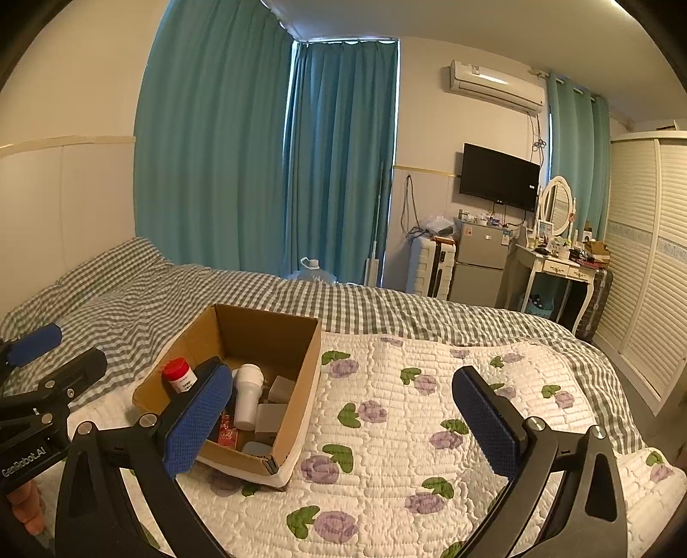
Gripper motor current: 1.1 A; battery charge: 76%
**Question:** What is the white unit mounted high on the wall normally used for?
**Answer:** Cooling or heating the room.

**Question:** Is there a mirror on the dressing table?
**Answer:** Yes, there is an oval mirror on the dressing table.

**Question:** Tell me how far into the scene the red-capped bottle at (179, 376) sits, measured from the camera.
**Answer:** It's roughly 10.6 inches from the lens.

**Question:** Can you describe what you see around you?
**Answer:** I'm looking across a bed with a checked cover and a quilted, flower-patterned pad, where an open cardboard box holds several items, including a white bottle and a container with a red lid. Behind the bed are long teal curtains, a wall-mounted screen, an air conditioner, a small fridge and a dressing table with an oval mirror. Black gripper parts with blue pads show at the near edge of my view.

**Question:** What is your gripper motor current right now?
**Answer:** My gripper motor current is 1.1 A.

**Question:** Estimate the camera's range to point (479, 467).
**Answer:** Estimated at 9.9 inches.

